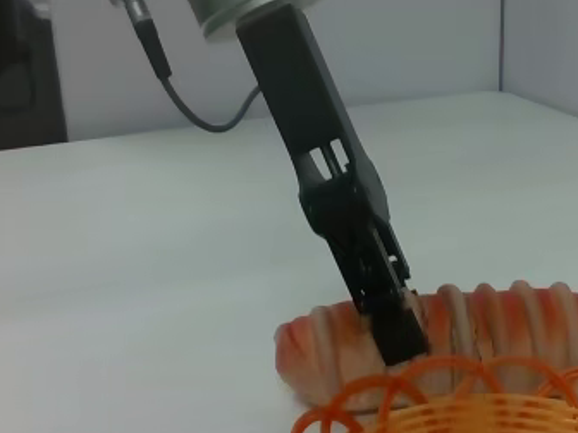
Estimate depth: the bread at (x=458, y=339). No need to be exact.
Roughly 0.42 m from the viewpoint.

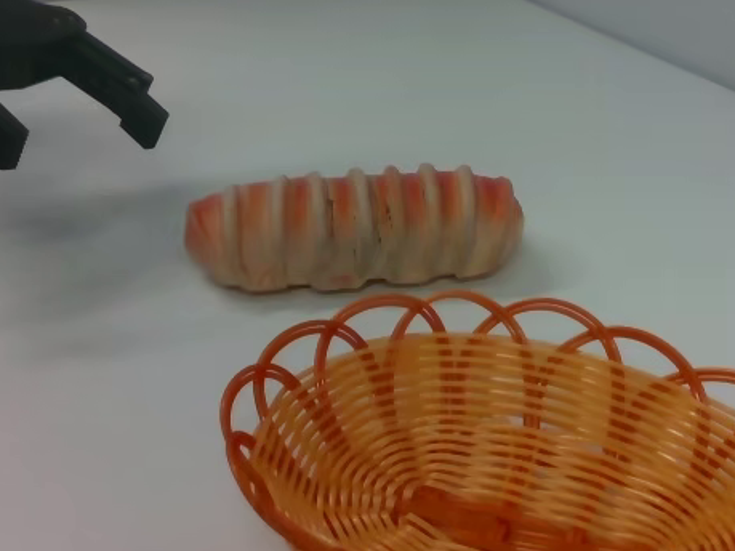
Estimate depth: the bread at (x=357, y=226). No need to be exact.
Roughly 0.41 m from the viewpoint.

